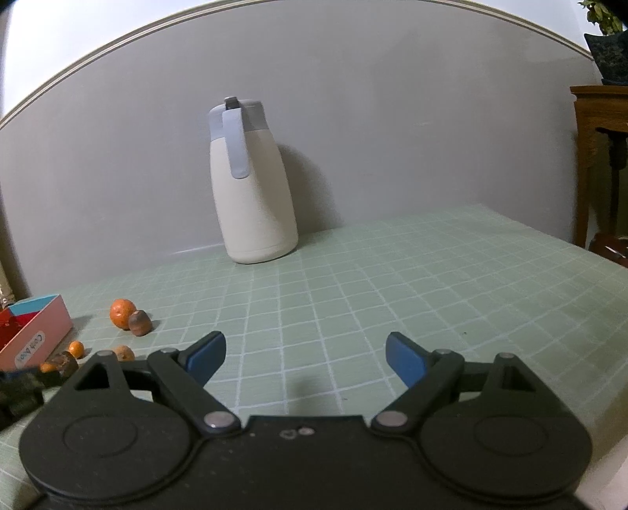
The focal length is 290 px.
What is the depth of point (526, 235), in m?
0.394
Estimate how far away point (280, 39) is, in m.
0.461
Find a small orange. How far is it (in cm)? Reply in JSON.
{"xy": [121, 310], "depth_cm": 31.7}
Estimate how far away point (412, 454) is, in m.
0.045
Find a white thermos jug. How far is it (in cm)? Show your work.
Location: (271, 222)
Opposite edges: (211, 186), (284, 171)
Size in pixels = sqrt((284 - 211)^2 + (186 - 171)^2) = 75 px
True size: about 12.2 cm
Distance from the camera = focal length * true size / size in pixels = 290 * 12.2 / 75 = 47.2 cm
